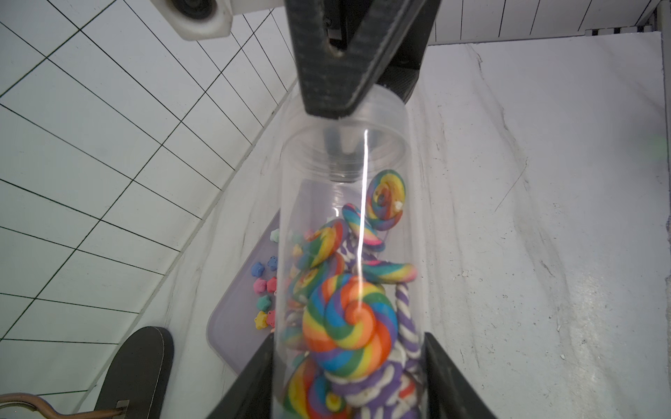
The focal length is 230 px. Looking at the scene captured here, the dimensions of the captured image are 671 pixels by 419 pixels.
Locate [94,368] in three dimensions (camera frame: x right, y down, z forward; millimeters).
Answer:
(-451, 262, 420)

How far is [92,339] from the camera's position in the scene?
41.1cm

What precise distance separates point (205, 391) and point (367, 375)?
39.8 centimetres

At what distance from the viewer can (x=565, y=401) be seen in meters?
0.226

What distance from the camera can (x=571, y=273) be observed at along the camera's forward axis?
0.269 meters

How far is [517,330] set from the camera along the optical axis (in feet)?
0.856

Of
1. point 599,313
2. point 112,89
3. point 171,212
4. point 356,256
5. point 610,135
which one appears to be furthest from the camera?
point 171,212

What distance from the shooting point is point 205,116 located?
1.617ft

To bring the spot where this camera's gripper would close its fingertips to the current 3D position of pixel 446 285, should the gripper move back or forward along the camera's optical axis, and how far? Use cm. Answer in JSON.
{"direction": "forward", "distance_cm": 20.6}

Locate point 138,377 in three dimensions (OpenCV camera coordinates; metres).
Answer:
(-0.313, 0.234, 0.351)

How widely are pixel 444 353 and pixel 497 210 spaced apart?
317 mm

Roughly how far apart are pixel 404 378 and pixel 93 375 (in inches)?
24.96

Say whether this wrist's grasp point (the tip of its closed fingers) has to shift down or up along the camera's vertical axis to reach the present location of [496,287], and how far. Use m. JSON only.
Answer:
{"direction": "down", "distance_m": 0.037}

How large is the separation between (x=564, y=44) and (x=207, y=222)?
0.739 metres

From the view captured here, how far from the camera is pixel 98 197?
1.250ft

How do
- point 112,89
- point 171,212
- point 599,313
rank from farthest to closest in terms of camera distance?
point 171,212 > point 112,89 > point 599,313

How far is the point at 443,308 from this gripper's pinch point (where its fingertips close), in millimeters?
238

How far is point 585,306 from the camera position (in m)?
0.253

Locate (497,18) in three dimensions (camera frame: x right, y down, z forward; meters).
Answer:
(0.326, -0.391, 0.512)

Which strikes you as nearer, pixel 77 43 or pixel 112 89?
pixel 77 43

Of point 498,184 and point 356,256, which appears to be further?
point 498,184

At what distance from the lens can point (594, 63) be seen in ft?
1.255

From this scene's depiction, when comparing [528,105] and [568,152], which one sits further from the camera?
[528,105]

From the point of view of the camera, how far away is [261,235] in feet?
1.400

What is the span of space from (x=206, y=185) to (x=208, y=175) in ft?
0.071

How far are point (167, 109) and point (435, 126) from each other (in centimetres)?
49.0

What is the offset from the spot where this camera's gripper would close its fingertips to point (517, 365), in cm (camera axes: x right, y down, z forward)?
(17.9, 10.2, 15.3)
